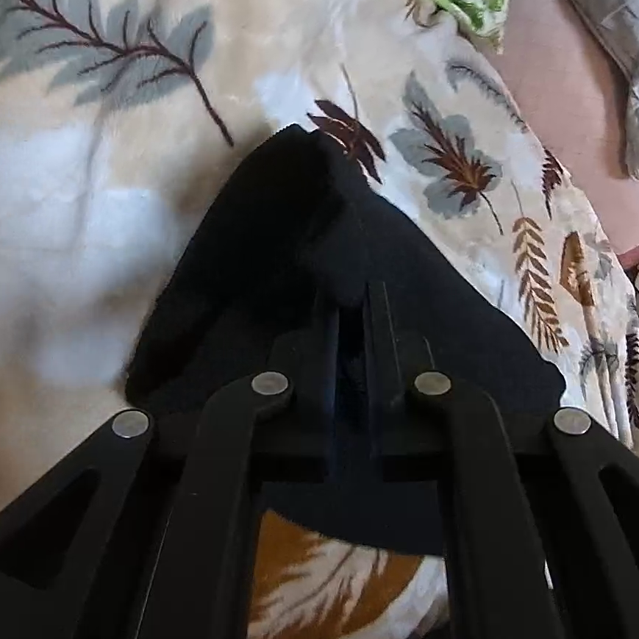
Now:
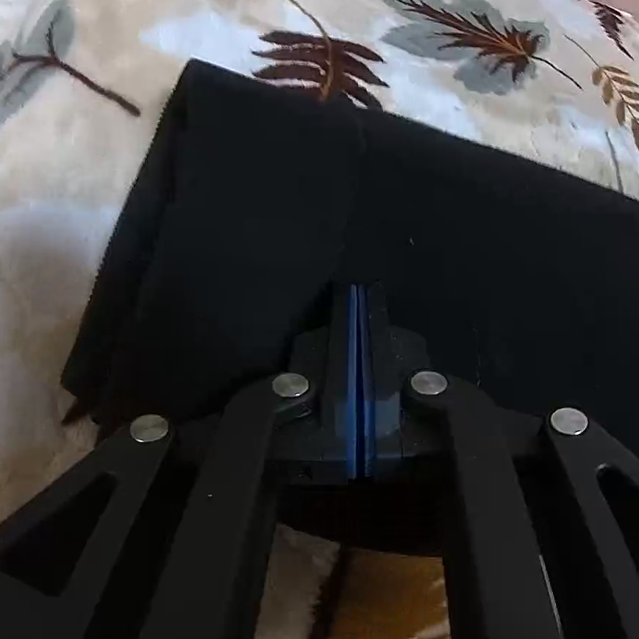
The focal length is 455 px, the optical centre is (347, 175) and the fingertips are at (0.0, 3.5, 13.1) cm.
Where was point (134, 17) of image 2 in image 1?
[257, 63]
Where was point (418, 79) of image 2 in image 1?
[400, 185]
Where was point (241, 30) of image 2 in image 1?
[306, 90]
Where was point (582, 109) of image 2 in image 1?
[494, 253]
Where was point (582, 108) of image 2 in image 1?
[495, 252]
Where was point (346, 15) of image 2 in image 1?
[375, 103]
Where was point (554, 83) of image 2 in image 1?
[485, 223]
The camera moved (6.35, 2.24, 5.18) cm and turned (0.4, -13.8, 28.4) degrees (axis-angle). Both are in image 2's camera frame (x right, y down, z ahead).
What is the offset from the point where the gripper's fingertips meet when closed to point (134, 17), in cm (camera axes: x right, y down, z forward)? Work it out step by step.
Match in image 1: (257, 63)
Lens distortion: too large to triangulate
Estimated depth ≈ 14.4 cm
Right of the camera ≈ -7.7 cm
Down from the camera ≈ -5.7 cm
Offset = (right, down, depth) − fingertips = (-7.7, -5.7, 14.4) − (0.0, 3.5, 13.1) = (-7.7, -9.2, 1.3) cm
Is that point where the fingertips would close? no
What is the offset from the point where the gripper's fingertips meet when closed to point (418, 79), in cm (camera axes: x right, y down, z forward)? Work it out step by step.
Match in image 1: (400, 185)
Lens distortion: small
Corrected for the turn = (400, 185) rotated by (-0.4, 13.8, -28.4) degrees = (511, 133)
Disparity in x = 511 − 418 = 93 px
Pixels from centre = 511 − 347 = 164 px
Depth = (focal length × move right − pixels from centre × move ahead) ÷ disparity = (455 × 6.35 − 164 × 5.18) ÷ 93 = (2889.25 − 849.52) ÷ 93 = 2039.73 ÷ 93 = 21.9 cm
Right of the camera = (x − centre x) × depth ÷ focal length = (418 − 347) × 21.9 ÷ 455 = 3.4 cm
Down from the camera = (y − centre y) × depth ÷ focal length = (79 − 175) × 21.9 ÷ 455 = -4.6 cm
Offset = (right, down, depth) − fingertips = (3.4, -4.6, 21.9) − (0.0, 3.5, 13.1) = (3.4, -8.1, 8.8) cm
Is that point where the fingertips would close? no
